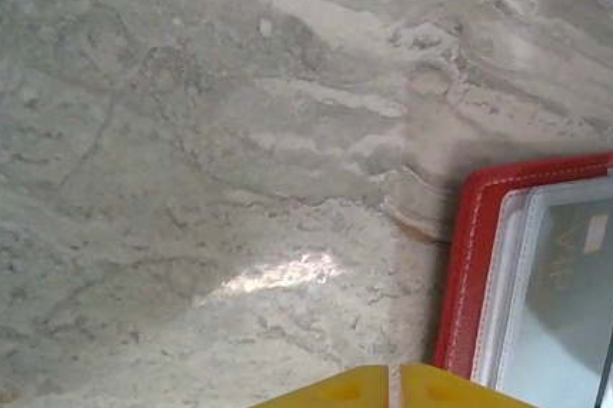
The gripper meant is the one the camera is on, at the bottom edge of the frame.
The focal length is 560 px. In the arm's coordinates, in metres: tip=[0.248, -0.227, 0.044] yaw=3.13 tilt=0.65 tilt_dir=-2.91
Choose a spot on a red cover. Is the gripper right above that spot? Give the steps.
Red cover: at (487, 184)
Going straight down, the gripper lands at: (302, 313)
Gap right in the picture ≈ 0.046 m
Gap up in the picture ≈ 0.023 m
Picture right, in the arm's axes = (cos(yaw), sin(yaw)) = (cos(3.13), sin(3.13)) = (-1.000, 0.012)
Picture up, in the arm's axes = (-sin(yaw), cos(yaw)) = (-0.012, -1.000)
Move = gap right · picture right + gap up · picture up = 0.046 · (-1.000, 0.012) + 0.023 · (-0.012, -1.000) = (-0.046, -0.022) m
Target = tip + move = (0.248, -0.227) + (-0.046, -0.022) = (0.202, -0.249) m
Distance to move = √((-0.046)² + (-0.022)²) = 0.051 m
Lined up (within 0.02 m)? 0.051 ≥ 0.02, so no
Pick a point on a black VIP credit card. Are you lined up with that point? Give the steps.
Black VIP credit card: at (589, 241)
Going straight down, the gripper lands at: (302, 313)
Gap right in the picture ≈ 0.094 m
Gap up in the picture ≈ -0.006 m, ignoring height (the point only appears above the landing spot because of the viewpoint)
Picture right, in the arm's axes = (cos(yaw), sin(yaw)) = (cos(3.13), sin(3.13)) = (-1.000, 0.012)
Picture up, in the arm's axes = (-sin(yaw), cos(yaw)) = (-0.012, -1.000)
Move = gap right · picture right + gap up · picture up = 0.094 · (-1.000, 0.012) + (-0.006) · (-0.012, -1.000) = (-0.094, 0.007) m
Target = tip + move = (0.248, -0.227) + (-0.094, 0.007) = (0.154, -0.220) m
Distance to move = √((-0.094)² + 0.007²) = 0.094 m
Lined up (within 0.02 m)? 0.094 ≥ 0.02, so no
